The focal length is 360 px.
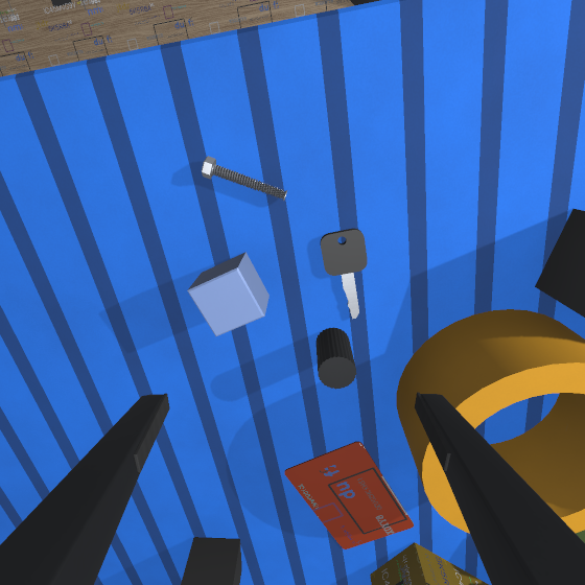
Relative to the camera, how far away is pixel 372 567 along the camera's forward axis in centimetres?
26.3

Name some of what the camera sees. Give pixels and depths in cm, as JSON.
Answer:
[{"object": "cube", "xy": [230, 295], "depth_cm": 15.6}, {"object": "cap", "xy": [334, 358], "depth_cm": 16.3}, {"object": "bolt", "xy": [238, 178], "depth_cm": 15.5}, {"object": "card", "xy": [350, 495], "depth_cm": 23.4}, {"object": "key", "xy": [345, 260], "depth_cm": 17.1}]

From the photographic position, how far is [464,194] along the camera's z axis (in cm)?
16.1

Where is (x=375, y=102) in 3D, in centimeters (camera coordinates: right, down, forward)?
(3.4, -7.8, 14.8)

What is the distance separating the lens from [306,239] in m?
0.171

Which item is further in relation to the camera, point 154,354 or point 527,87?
point 154,354

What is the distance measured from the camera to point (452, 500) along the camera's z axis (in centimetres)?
16.8

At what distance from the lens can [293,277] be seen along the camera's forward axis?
0.178 metres

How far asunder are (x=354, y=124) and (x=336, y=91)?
0.58 inches

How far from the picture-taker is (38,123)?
155mm

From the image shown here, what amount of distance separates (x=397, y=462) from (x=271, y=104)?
211mm

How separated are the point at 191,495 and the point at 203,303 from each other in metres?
0.156

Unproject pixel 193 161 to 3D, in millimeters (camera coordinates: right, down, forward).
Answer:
(-44, -58, 159)

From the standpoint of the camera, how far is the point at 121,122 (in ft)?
0.504

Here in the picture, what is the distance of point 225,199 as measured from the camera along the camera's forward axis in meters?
0.165

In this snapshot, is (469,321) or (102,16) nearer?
(469,321)

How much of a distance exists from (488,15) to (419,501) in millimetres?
262

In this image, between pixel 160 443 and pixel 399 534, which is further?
pixel 399 534
